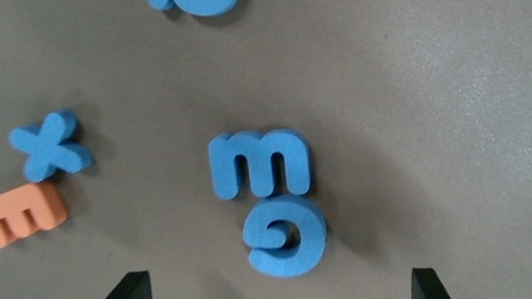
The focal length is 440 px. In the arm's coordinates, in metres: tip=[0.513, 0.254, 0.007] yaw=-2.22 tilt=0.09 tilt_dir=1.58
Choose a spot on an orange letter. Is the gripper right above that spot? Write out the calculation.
Orange letter: pixel (19, 219)
Going straight down, the gripper lands at: (283, 270)
Gap right in the picture: about -0.104 m
Gap up in the picture: about 0.020 m
Picture right, in the arm's axes = (cos(yaw), sin(yaw)) = (cos(-2.22), sin(-2.22)) = (-0.605, -0.797)
Picture up, in the arm's axes = (-sin(yaw), cos(yaw)) = (0.797, -0.605)
Move = gap right * picture right + gap up * picture up = -0.104 * (-0.605, -0.797) + 0.020 * (0.797, -0.605) = (0.079, 0.071) m
New position = tip + move = (0.513, 0.254) + (0.079, 0.071) = (0.592, 0.325) m
Length of the move = sqrt(0.079^2 + 0.071^2) = 0.106 m
Lined up (within 0.02 m)? 0.106 >= 0.02, so no
